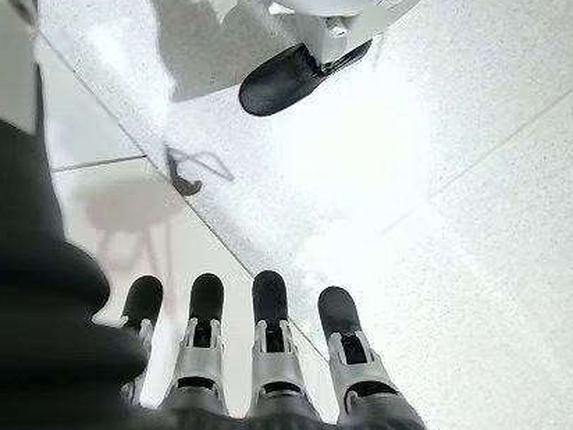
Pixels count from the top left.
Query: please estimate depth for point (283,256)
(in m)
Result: roughly 0.548 m
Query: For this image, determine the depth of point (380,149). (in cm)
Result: roughly 53.2 cm
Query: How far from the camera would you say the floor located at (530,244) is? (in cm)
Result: roughly 55.3 cm
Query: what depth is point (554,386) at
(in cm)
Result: roughly 58.1 cm
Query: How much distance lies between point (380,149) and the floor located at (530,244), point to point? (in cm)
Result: roughly 21.3 cm
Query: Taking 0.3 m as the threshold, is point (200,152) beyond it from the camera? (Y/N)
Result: Y
